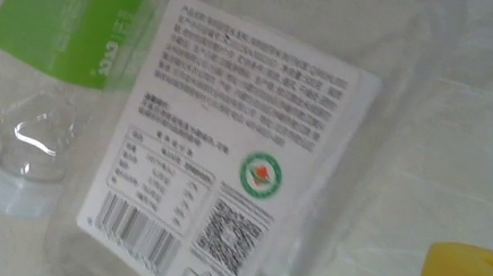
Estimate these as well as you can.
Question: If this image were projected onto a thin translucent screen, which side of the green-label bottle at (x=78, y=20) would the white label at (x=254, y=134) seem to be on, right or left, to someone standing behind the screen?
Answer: Left.

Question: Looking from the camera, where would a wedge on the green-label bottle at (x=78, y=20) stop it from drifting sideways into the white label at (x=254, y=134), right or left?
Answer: Right.

